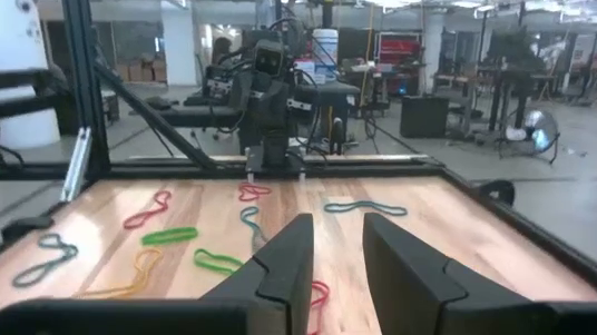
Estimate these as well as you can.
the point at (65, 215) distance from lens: 58.2 centimeters
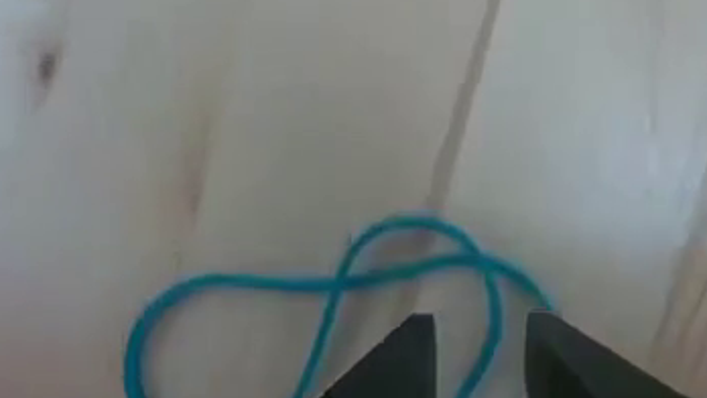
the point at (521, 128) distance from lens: 11.9 centimeters
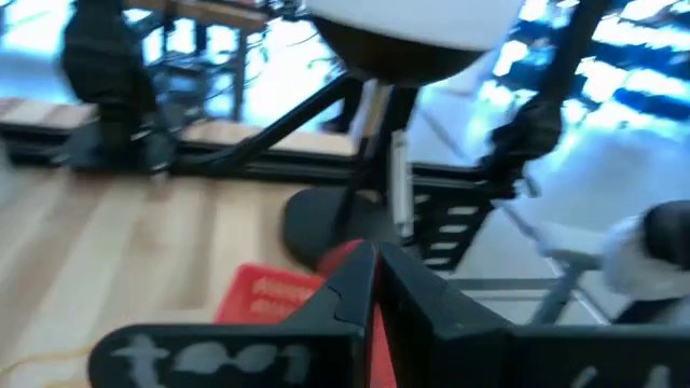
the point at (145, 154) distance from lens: 45.7 centimeters
